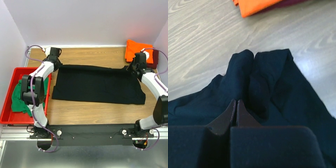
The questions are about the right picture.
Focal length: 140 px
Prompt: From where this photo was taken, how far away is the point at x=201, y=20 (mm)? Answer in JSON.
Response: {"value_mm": 308}

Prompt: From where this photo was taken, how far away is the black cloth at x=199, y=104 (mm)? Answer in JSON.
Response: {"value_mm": 277}

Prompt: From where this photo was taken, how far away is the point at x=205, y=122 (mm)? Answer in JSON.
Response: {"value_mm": 273}

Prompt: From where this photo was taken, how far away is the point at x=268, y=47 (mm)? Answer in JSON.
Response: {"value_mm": 275}

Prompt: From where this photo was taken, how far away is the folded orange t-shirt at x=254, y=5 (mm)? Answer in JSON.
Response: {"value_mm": 231}

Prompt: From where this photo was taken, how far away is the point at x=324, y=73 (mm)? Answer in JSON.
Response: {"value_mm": 254}

